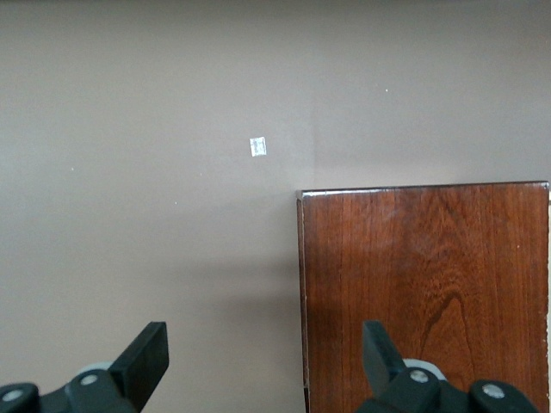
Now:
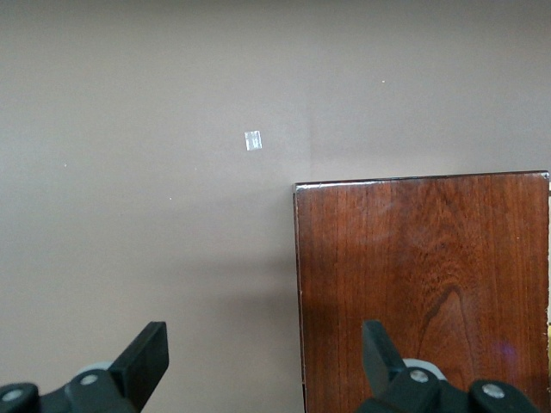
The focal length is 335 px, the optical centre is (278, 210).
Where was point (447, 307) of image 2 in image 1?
[448, 313]
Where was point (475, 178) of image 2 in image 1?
[477, 187]
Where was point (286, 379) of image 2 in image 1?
[287, 382]
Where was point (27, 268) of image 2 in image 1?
[33, 270]
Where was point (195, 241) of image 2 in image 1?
[199, 245]
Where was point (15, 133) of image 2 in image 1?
[24, 137]
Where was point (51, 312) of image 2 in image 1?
[55, 314]
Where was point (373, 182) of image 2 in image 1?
[377, 190]
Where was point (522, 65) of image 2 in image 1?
[522, 76]
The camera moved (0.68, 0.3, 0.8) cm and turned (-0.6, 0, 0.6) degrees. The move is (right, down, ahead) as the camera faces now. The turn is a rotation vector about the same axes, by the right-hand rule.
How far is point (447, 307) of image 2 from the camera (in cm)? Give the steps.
Match in image 1: (448, 313)
Lens distortion: small
Corrected for the turn = (448, 313) rotated by (0.6, 0, -0.6) degrees = (449, 307)
Parallax in x = 449 − 447 = 2 px, too small to triangulate
Estimated depth ≈ 34.5 cm
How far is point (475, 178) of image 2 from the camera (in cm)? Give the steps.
Match in image 1: (477, 187)
Lens distortion: small
Corrected for the turn = (477, 187) rotated by (0.6, 0, -0.6) degrees = (477, 181)
Parallax in y = 181 − 178 = 3 px, too small to triangulate
Estimated depth ≈ 33.7 cm
